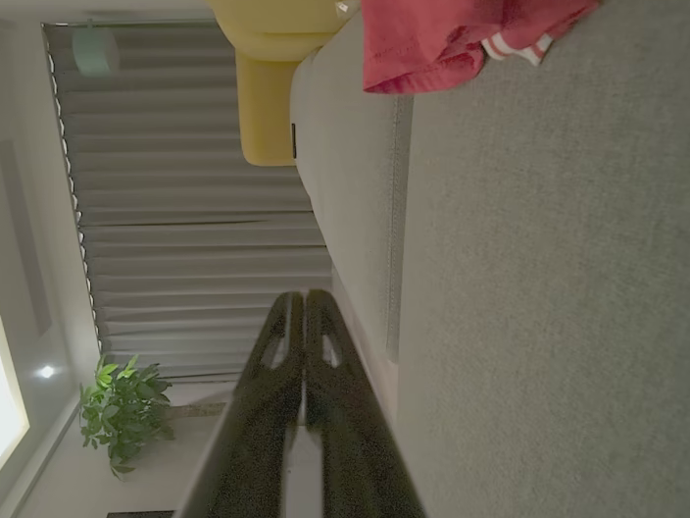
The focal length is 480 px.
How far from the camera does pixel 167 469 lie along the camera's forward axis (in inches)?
129.33

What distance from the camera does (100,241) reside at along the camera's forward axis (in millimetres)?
3809

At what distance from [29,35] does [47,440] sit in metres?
2.97

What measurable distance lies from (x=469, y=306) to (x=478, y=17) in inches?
5.89

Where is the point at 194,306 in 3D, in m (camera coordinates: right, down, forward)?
(-1.318, 0.416, 4.111)

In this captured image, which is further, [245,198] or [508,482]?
[245,198]

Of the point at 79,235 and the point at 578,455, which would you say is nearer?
the point at 578,455

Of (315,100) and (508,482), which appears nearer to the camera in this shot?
(508,482)

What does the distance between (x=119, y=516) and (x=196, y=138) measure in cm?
268.3

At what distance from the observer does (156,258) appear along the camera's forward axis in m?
3.92

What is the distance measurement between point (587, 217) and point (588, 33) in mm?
64

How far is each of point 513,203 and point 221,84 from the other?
12.285 ft

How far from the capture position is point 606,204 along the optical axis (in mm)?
170

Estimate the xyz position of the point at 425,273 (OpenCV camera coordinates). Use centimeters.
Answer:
(5.7, 1.0, 34.9)

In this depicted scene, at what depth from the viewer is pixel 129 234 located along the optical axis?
12.557 ft

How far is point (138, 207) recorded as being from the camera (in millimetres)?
3765

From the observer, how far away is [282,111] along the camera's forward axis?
2827 mm

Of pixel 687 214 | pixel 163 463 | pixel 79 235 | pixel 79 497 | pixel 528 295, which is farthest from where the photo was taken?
pixel 79 235

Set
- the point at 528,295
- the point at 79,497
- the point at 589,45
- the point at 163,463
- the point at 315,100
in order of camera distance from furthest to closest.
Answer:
the point at 163,463 → the point at 79,497 → the point at 315,100 → the point at 528,295 → the point at 589,45

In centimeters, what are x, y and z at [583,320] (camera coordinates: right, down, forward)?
(8.6, 2.2, 18.1)

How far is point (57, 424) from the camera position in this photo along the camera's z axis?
359.2 cm

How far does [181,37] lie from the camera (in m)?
3.45

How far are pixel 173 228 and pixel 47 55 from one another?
1540 millimetres
